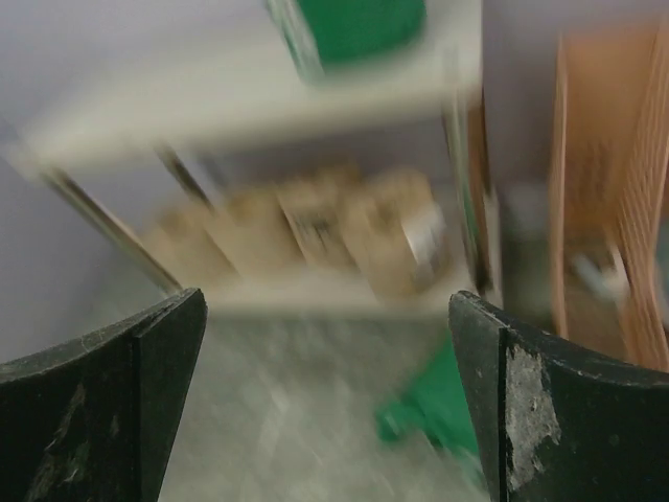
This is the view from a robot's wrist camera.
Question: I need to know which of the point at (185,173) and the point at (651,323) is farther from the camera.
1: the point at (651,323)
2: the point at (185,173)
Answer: 2

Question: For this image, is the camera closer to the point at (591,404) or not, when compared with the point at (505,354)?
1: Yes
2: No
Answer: 1

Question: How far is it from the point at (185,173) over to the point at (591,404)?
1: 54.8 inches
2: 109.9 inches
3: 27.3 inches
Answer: 3

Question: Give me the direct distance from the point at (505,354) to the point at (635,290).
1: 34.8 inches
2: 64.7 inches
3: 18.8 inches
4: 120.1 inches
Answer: 3

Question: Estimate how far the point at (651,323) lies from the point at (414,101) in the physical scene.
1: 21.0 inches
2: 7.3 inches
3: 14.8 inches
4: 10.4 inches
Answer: 3

